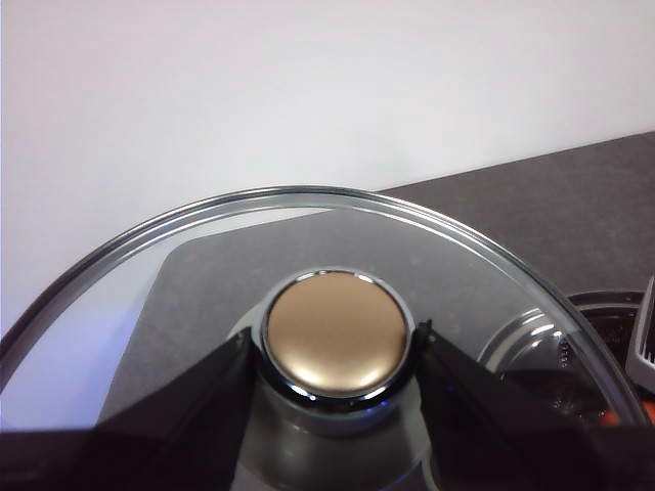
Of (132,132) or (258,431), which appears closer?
(258,431)

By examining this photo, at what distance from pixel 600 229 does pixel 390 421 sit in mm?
631

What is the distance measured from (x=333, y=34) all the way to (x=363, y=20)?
0.046 meters

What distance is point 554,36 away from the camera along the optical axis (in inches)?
26.60

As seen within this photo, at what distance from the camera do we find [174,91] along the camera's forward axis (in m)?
0.684

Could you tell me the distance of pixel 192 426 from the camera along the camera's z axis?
0.085 meters

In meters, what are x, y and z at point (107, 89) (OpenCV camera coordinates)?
(-0.327, -0.226, 0.673)

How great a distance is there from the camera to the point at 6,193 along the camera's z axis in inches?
29.66

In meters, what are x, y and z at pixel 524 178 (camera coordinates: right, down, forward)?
(0.321, -0.115, 0.790)

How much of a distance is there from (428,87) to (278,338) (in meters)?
0.670

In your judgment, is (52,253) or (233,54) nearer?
(233,54)

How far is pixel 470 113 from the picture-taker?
0.743 metres

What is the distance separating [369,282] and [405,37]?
625mm

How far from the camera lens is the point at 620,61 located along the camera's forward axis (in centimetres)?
70.4

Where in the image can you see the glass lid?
(204,266)

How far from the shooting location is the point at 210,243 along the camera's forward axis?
768 mm

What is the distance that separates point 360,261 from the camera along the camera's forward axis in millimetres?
651

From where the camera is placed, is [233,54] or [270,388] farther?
[233,54]
